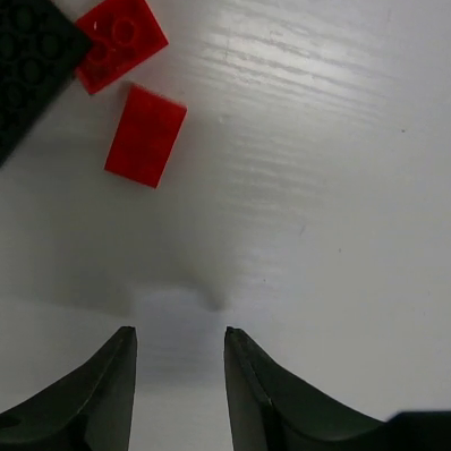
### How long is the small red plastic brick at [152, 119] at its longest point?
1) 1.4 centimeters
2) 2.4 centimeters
2

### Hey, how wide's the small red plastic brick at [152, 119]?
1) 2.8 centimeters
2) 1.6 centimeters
2

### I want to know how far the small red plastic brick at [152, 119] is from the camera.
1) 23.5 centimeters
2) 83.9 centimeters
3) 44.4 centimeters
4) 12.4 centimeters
4

